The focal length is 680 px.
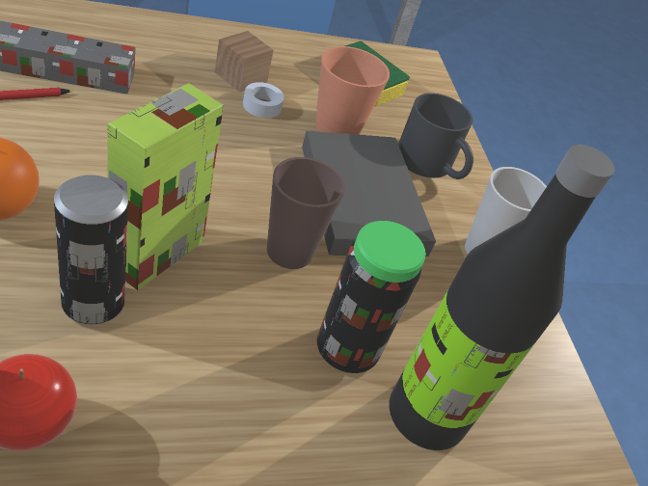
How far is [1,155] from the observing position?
62.0 cm

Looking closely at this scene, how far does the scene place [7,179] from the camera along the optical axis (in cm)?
61.7

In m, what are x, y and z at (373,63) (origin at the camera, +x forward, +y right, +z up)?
(0.854, 0.063, 0.225)

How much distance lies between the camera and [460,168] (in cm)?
89.0

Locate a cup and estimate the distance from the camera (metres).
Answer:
(343, 96), 0.811 metres

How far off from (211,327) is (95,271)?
12.4cm

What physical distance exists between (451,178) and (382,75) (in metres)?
0.157

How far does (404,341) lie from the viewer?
26.33 inches

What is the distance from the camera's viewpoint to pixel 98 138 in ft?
2.531

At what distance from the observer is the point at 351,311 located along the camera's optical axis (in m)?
0.568

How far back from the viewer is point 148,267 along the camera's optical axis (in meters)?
0.632

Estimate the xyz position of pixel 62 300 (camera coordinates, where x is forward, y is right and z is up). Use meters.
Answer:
(0.595, -0.224, -0.049)

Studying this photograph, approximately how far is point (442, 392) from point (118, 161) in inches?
12.45

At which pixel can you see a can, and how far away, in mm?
(92,248), 531 mm

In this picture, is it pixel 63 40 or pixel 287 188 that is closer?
pixel 287 188

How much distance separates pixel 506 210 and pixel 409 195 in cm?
12.5

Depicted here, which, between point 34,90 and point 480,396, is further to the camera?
point 34,90

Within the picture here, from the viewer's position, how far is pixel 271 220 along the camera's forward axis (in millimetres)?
670
